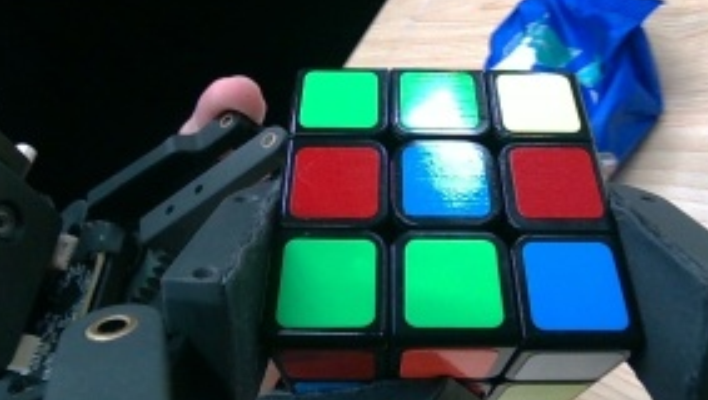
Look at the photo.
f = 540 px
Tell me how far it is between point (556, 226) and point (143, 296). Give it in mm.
Roughly 109 mm.
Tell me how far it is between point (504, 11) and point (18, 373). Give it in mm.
Roughly 342 mm.
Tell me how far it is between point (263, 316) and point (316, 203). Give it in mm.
Roughly 19 mm.
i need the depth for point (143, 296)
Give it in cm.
Close to 14.5 cm.
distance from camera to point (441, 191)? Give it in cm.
The camera is 8.4 cm from point (441, 191).
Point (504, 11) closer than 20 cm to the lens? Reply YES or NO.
NO
